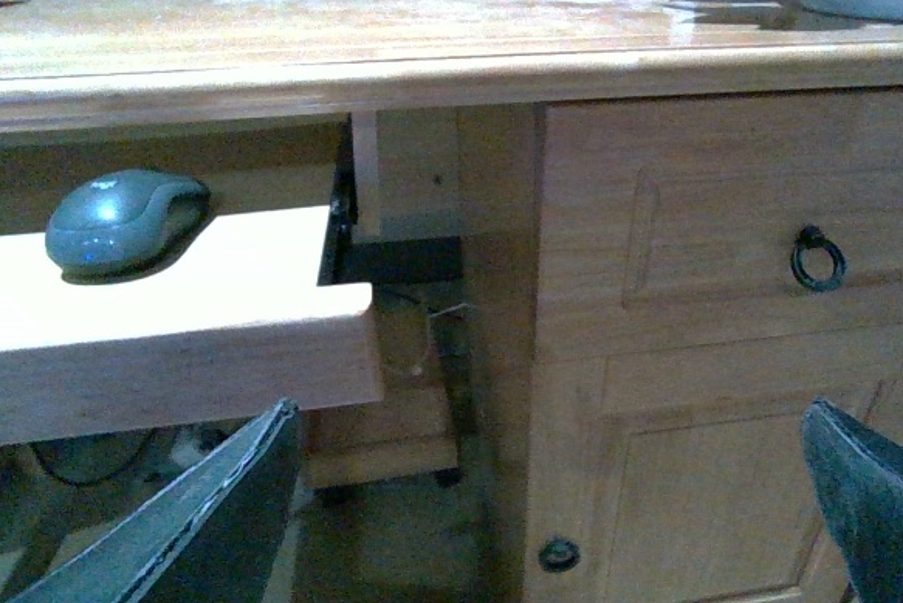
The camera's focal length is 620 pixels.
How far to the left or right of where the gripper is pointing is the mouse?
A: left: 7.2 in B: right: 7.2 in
A
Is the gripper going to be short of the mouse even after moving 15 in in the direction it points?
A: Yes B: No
B
